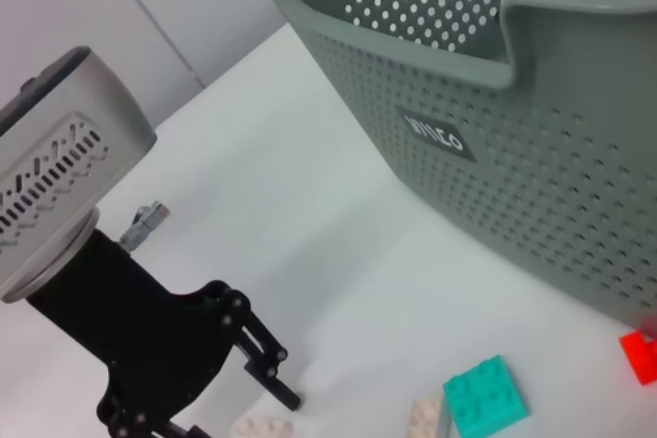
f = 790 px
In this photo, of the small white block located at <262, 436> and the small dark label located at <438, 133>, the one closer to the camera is the small dark label.
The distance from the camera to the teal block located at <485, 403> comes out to 35.9cm.
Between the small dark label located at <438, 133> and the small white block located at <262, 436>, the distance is 19.5cm.
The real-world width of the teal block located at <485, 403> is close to 3.2cm.
